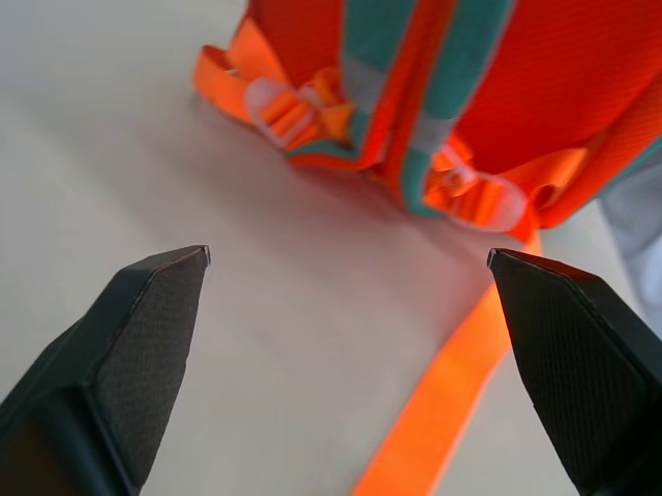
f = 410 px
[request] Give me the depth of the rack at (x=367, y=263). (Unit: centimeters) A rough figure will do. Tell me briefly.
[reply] I can't answer that: there isn't a rack in the photo.
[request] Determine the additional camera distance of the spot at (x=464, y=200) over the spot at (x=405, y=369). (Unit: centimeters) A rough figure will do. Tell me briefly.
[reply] Something like 4 centimetres.
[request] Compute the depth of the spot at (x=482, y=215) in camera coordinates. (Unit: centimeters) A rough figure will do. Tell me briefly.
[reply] Estimated at 21 centimetres.
